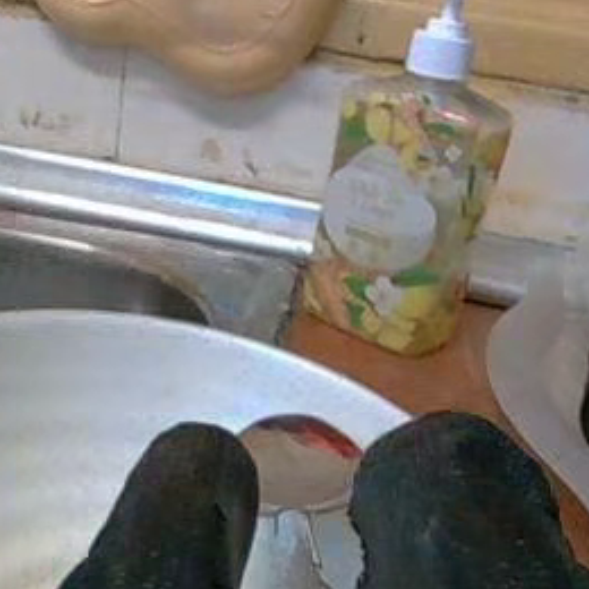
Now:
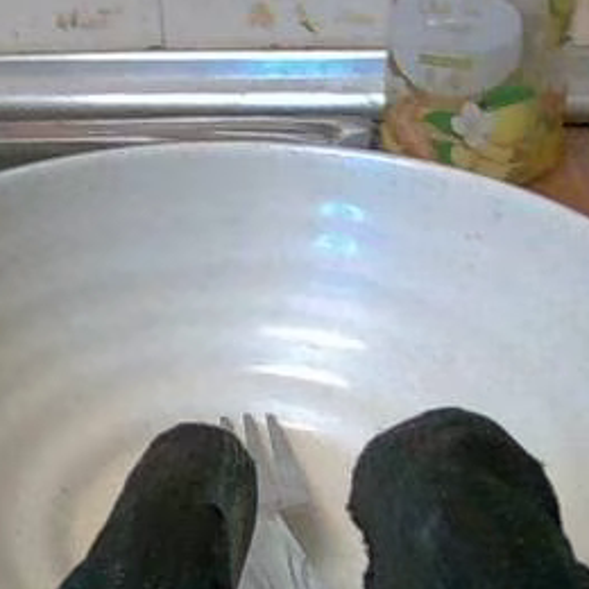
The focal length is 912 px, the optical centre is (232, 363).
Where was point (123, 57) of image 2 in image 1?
[76, 162]
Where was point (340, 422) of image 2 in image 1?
hidden
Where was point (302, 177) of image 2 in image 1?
[228, 363]
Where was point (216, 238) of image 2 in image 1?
[146, 402]
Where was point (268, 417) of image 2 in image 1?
hidden
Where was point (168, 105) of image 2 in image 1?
[112, 216]
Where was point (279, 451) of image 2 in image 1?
out of view
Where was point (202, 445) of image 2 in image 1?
on the gripper
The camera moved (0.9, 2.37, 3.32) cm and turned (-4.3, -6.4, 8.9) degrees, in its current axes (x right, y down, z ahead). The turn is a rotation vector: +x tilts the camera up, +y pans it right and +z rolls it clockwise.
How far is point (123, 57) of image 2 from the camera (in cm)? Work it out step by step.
Same point in image 1: (76, 162)
Lens distortion: small
With the camera's turn undone = (76, 162) rotated by (4.3, 6.4, -8.9) degrees = (143, 112)
Disparity in y = 112 - 57 = 55 px
Pixels from centre = 112 - 363 = -251 px
Depth = (focal length * move down - pixels from centre * move ahead) / disparity = (912 * 2.37 - (-251) * 3.32) / 55 = (2161.44 - (-833.32)) / 55 = 2994.76 / 55 = 54.5 cm
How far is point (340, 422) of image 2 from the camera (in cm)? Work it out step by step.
Same point in image 1: hidden, so can't triangulate
Depth by eye ~ 21.8 cm
